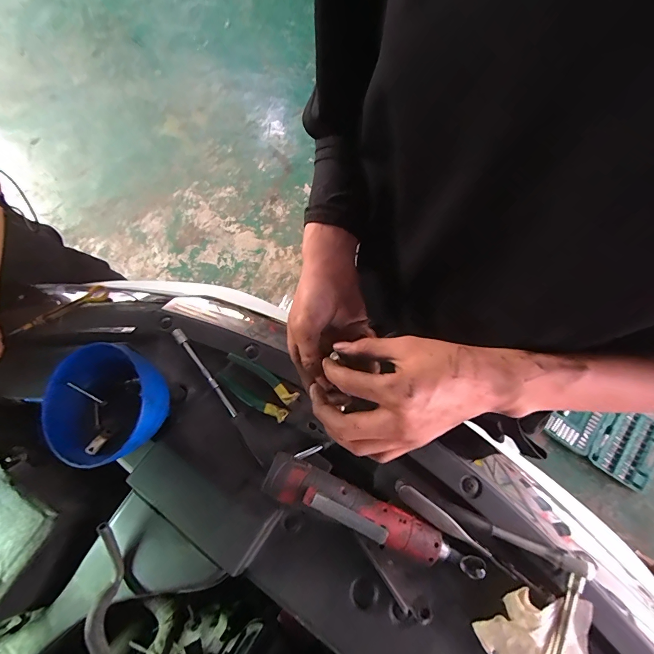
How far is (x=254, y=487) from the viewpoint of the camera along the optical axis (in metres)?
0.480

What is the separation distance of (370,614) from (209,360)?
15.70 inches

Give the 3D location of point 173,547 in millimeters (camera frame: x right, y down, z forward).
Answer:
(-194, 280, 456)

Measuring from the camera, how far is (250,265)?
1577 millimetres

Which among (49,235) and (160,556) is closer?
(160,556)

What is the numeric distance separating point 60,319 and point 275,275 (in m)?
1.003

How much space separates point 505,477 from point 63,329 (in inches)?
50.65

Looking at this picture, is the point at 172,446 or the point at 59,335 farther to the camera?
the point at 59,335

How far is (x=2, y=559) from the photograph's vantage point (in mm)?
437

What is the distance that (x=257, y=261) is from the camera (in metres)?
1.581

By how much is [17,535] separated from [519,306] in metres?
0.617

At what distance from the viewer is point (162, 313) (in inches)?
23.69

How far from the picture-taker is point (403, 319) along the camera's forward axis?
346mm

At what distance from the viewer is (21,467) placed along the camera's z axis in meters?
0.478

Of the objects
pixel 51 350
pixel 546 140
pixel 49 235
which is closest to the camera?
pixel 546 140

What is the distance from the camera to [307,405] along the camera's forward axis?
1.684ft

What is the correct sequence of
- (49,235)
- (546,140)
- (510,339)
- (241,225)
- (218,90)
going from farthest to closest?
(218,90)
(241,225)
(49,235)
(510,339)
(546,140)

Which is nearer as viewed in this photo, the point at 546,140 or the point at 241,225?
the point at 546,140

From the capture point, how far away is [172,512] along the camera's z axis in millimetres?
453

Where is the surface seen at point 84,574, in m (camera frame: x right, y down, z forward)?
(-0.315, 0.322, 0.468)

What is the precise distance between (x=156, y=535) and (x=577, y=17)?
0.618m

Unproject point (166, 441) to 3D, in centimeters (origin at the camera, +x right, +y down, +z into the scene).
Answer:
(-22.1, 15.8, 49.6)

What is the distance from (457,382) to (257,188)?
1.718 m
